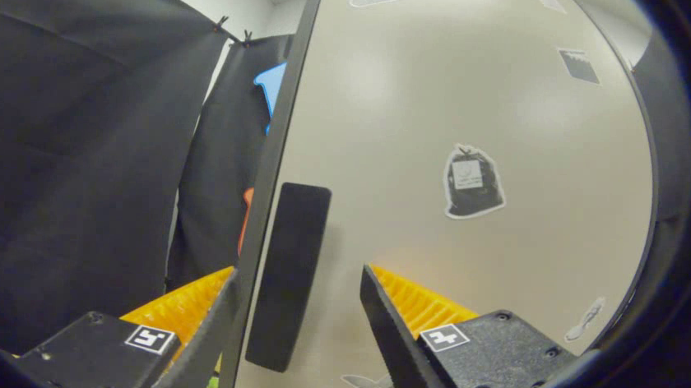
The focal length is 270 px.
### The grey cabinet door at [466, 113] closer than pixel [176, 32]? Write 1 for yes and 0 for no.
1

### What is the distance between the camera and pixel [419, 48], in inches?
Somewhere near 6.7 in.

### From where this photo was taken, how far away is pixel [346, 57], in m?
0.181 m.

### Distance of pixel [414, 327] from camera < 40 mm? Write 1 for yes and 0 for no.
0

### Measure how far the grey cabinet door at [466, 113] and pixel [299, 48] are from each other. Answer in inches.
5.8 in or so.

